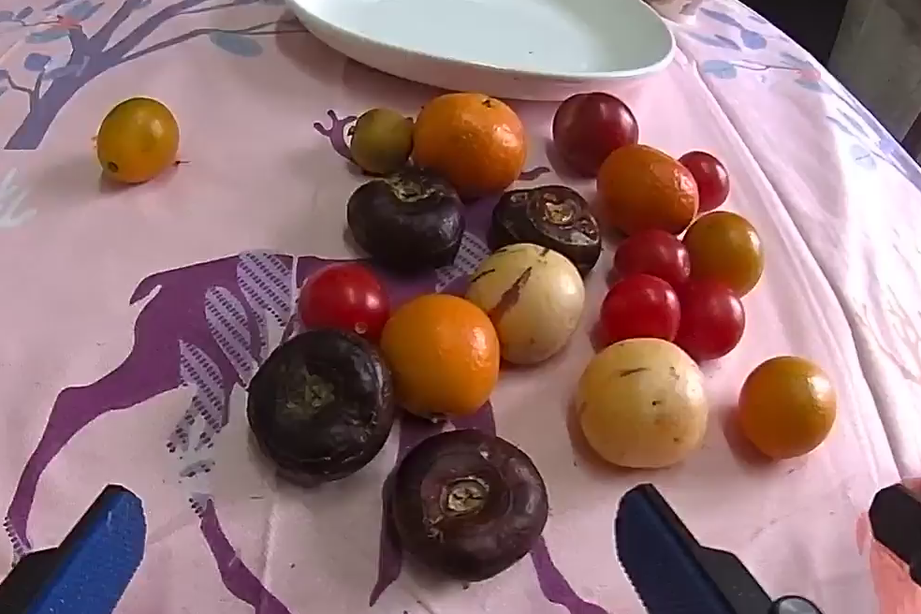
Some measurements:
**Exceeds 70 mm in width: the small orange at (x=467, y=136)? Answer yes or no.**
no

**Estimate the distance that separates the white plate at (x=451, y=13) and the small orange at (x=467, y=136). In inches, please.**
approx 8.0 in

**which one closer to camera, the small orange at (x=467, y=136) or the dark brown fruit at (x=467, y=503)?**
It looks like the dark brown fruit is nearer.

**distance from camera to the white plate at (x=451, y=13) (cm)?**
Looks like 35.1 cm.

